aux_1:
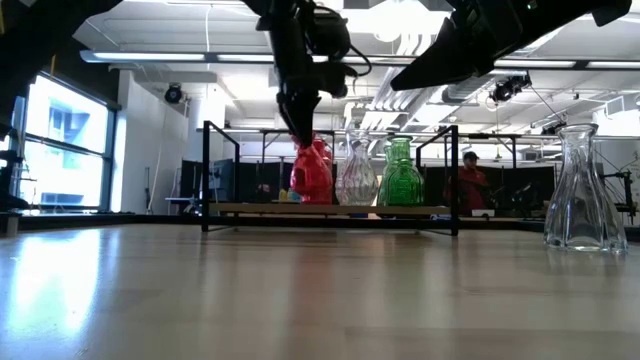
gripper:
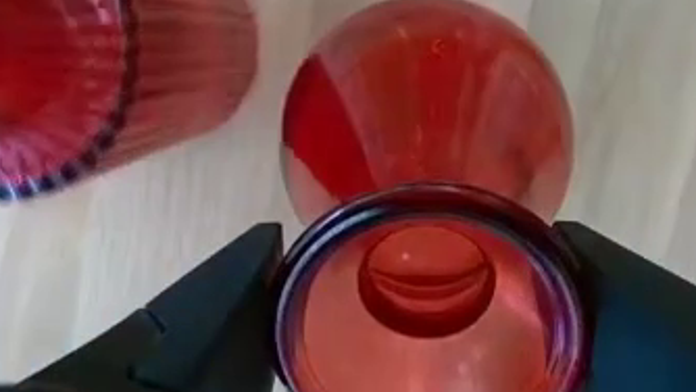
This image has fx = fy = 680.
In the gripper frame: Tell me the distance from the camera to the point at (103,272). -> 22.4 cm.
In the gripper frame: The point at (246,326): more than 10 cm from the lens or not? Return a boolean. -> False
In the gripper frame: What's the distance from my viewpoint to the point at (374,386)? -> 9.7 cm.
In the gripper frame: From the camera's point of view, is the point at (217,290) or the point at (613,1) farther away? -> The point at (613,1).
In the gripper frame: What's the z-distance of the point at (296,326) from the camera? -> 9.1 cm.
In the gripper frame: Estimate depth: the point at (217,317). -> 7.4 cm.
